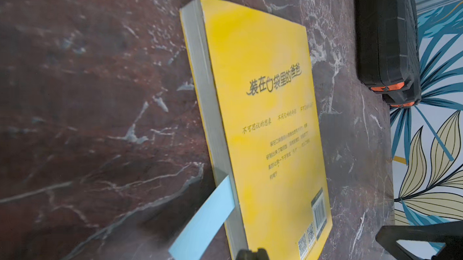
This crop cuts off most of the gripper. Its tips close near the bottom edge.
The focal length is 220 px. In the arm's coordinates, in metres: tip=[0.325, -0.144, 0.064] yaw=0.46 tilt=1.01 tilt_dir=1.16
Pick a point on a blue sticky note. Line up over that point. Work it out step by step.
Blue sticky note: pixel (187, 250)
Where the gripper would land: (197, 238)
Offset right in the picture ≈ -0.005 m
Offset up in the picture ≈ -0.004 m
Picture right, in the arm's axes = (cos(yaw), sin(yaw)) = (cos(0.46), sin(0.46)) = (0.896, 0.444)
Picture up, in the arm's axes = (-sin(yaw), cos(yaw)) = (-0.444, 0.896)
Move = offset right * picture right + offset up * picture up = -0.005 * (0.896, 0.444) + (-0.004) * (-0.444, 0.896) = (-0.003, -0.006) m
Target = tip + move = (0.325, -0.144) + (-0.003, -0.006) = (0.322, -0.150) m
Length of the move = sqrt((-0.003)^2 + (-0.006)^2) = 0.007 m
Lined up already (within 0.02 m)? 0.007 < 0.02, so yes
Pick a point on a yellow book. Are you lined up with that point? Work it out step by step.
Yellow book: pixel (248, 48)
Where the gripper would land: (197, 238)
Offset right in the picture ≈ 0.032 m
Offset up in the picture ≈ 0.109 m
Picture right, in the arm's axes = (cos(yaw), sin(yaw)) = (cos(0.46), sin(0.46)) = (0.896, 0.444)
Picture up, in the arm's axes = (-sin(yaw), cos(yaw)) = (-0.444, 0.896)
Move = offset right * picture right + offset up * picture up = 0.032 * (0.896, 0.444) + 0.109 * (-0.444, 0.896) = (-0.020, 0.112) m
Target = tip + move = (0.325, -0.144) + (-0.020, 0.112) = (0.305, -0.032) m
Length of the move = sqrt((-0.020)^2 + 0.112^2) = 0.114 m
Lined up (within 0.02 m)? 0.114 >= 0.02, so no
